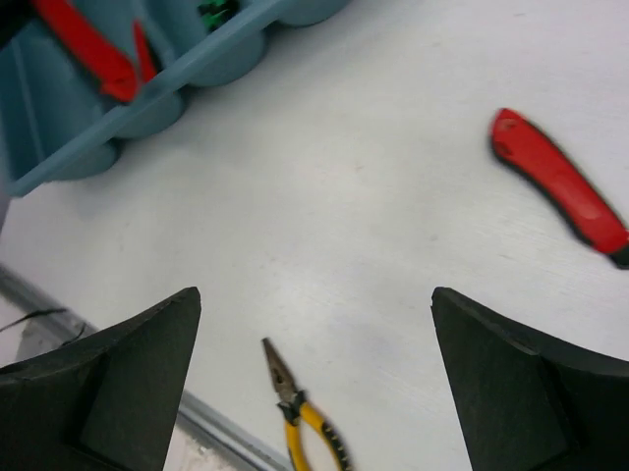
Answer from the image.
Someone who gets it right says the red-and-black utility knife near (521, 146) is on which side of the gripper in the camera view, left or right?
right
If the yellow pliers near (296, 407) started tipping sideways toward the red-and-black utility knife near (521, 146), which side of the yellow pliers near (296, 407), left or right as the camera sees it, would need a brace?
right
